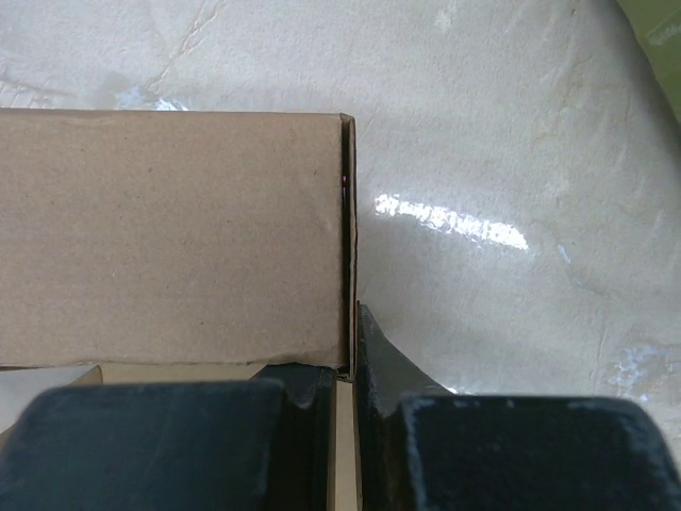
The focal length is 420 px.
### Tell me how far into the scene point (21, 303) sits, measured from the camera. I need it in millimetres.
89 mm.

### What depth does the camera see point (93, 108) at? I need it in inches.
8.0 in.

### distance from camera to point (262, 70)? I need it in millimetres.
194 mm.

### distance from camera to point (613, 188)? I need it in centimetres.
18.3 cm.

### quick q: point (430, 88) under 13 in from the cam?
Yes.

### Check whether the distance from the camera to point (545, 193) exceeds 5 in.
Yes.

